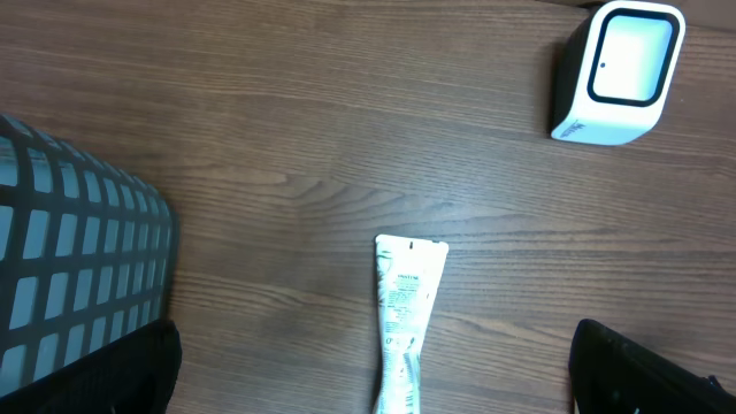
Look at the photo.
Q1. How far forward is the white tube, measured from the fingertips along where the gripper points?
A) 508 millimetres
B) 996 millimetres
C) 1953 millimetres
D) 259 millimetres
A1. D) 259 millimetres

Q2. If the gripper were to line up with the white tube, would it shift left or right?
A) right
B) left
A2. A) right

